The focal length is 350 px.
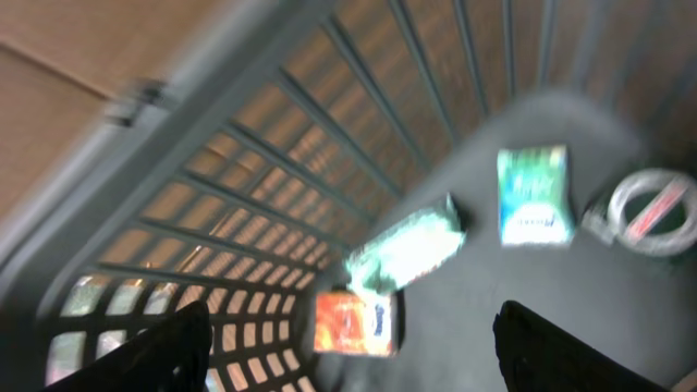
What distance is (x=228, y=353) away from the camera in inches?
11.01

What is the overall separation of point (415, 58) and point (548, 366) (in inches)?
7.84

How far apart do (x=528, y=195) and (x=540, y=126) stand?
0.258ft

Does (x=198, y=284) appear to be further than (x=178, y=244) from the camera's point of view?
Yes

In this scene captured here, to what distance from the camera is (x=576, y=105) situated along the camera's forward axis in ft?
1.05

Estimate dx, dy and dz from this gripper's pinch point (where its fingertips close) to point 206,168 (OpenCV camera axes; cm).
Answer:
(-7.7, -4.9, 9.5)

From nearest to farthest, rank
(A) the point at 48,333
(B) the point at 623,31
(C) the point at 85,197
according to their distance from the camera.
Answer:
(C) the point at 85,197 < (A) the point at 48,333 < (B) the point at 623,31

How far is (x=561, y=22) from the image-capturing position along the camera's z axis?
10.41 inches

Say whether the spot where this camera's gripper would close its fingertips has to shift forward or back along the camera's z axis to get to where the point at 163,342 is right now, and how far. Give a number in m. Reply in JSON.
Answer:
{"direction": "back", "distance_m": 0.018}

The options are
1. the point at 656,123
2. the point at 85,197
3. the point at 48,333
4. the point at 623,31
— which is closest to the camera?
the point at 85,197

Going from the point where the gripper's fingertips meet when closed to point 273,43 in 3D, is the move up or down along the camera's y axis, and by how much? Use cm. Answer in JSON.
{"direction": "up", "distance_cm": 10.6}

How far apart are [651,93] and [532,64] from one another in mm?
88

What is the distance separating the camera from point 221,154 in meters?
0.19

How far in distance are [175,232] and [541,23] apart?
11.71 inches

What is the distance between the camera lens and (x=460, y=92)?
27.7cm

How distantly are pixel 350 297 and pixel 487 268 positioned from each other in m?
0.12

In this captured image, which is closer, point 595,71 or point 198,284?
point 198,284

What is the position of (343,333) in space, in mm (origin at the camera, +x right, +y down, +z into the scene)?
(-7, 122, 313)

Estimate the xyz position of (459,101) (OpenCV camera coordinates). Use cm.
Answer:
(8.7, -7.7, 28.5)

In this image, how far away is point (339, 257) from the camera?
0.35 metres

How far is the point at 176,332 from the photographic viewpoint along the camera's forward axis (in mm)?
82

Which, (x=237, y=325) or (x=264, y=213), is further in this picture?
(x=237, y=325)

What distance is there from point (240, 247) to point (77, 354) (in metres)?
0.11

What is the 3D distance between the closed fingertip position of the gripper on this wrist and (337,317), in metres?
0.24

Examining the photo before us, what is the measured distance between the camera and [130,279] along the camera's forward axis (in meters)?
0.21

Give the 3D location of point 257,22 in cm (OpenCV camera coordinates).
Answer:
(-4.2, -7.8, 15.8)

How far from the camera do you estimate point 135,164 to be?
0.17 m
